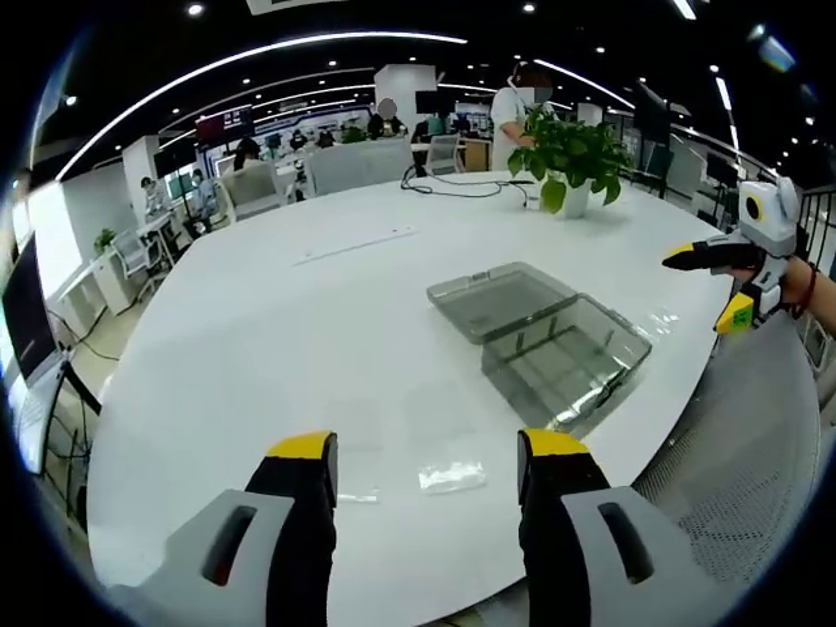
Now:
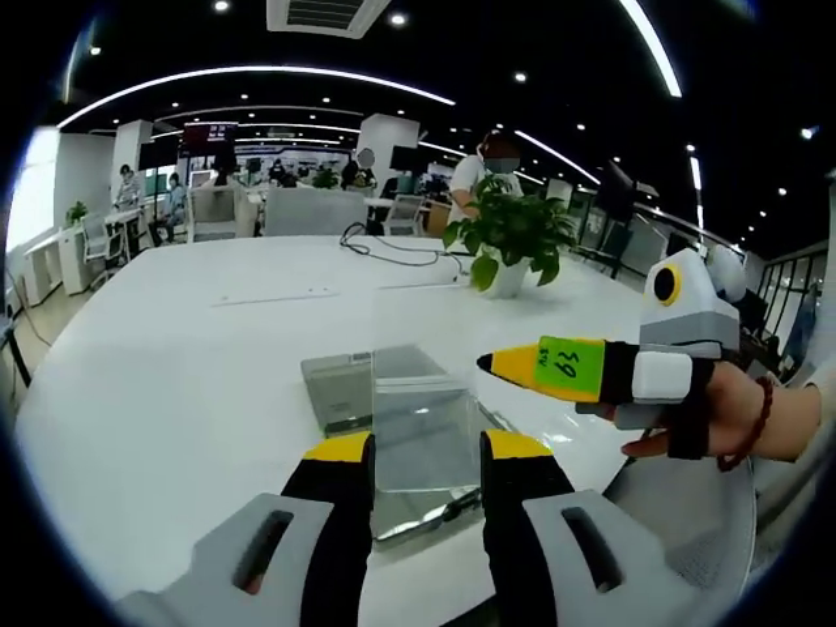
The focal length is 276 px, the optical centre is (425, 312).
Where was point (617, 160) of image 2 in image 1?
[643, 80]
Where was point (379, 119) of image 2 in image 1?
[392, 69]
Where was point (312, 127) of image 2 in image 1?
[324, 91]
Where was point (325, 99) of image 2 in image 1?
[332, 63]
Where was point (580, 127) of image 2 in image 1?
[600, 50]
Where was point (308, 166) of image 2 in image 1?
[329, 129]
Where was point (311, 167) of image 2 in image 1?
[332, 129]
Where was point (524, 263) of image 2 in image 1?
[587, 184]
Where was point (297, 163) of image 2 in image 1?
[316, 129]
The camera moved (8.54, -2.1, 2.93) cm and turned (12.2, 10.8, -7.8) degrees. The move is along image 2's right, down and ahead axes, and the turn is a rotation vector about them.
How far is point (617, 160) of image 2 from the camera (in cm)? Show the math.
In image 1: (643, 80)
Lens distortion: too large to triangulate
Depth by eye ≈ 372.6 cm
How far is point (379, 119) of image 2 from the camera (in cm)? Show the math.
In image 1: (392, 69)
Lens distortion: too large to triangulate
Depth by eye ≈ 452.7 cm
